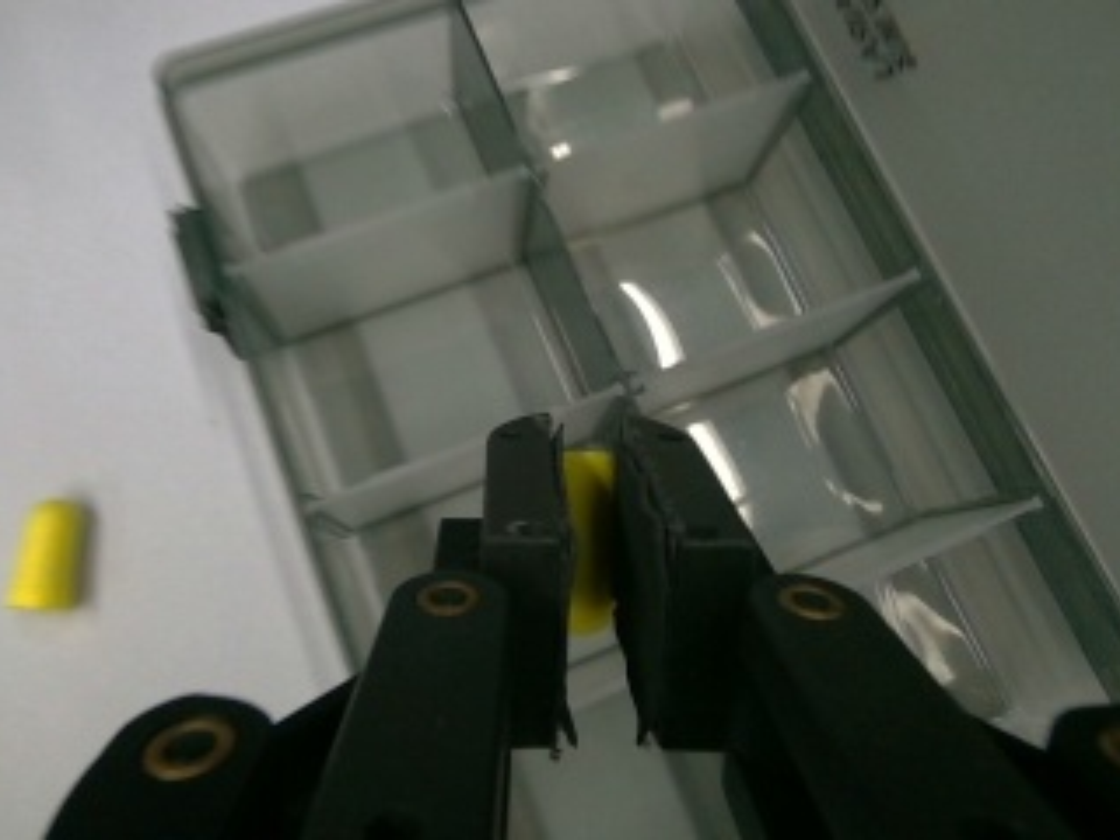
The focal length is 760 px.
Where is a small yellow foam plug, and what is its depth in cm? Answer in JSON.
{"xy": [47, 575], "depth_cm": 16.3}
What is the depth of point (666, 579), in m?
0.069
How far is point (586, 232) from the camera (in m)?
0.188
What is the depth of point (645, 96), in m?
0.201
